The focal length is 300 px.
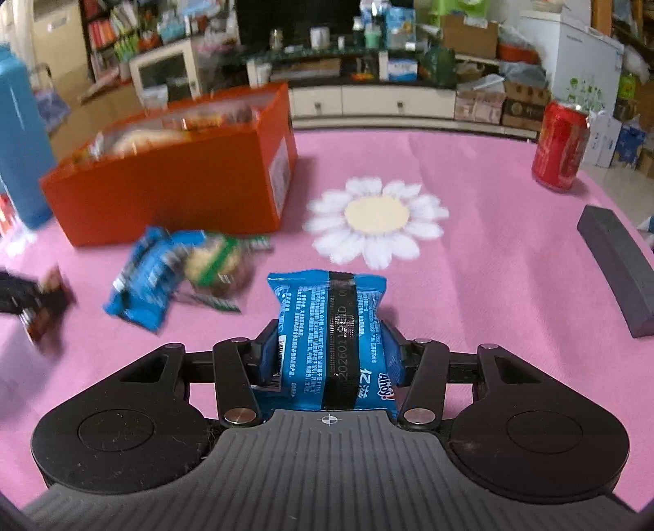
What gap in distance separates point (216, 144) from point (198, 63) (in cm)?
165.0

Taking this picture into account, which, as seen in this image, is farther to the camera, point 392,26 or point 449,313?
point 392,26

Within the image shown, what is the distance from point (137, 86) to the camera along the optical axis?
54.26 inches

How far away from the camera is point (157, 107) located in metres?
1.421

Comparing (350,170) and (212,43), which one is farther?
(212,43)

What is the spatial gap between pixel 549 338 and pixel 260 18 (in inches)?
74.93

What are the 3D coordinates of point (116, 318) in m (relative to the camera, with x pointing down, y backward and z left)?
(0.052, -0.205, 0.183)

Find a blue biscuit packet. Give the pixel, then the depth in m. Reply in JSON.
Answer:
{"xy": [332, 334], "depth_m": 0.122}

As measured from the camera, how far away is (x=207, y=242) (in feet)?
0.784

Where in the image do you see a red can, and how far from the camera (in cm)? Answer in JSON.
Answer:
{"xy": [560, 146], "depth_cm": 27.2}

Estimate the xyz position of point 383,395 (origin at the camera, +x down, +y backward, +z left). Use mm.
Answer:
(53, -106, -19)

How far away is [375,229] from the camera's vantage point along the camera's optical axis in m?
0.267

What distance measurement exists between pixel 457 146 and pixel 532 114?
4.372 feet

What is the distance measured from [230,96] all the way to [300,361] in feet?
1.119

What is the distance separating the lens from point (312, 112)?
141.0 cm

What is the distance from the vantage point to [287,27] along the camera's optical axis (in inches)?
53.03

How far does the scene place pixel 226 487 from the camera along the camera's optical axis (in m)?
0.039

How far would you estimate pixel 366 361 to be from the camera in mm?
113

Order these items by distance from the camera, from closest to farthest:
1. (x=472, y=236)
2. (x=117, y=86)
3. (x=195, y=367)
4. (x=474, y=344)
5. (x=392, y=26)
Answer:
(x=195, y=367) → (x=474, y=344) → (x=472, y=236) → (x=392, y=26) → (x=117, y=86)
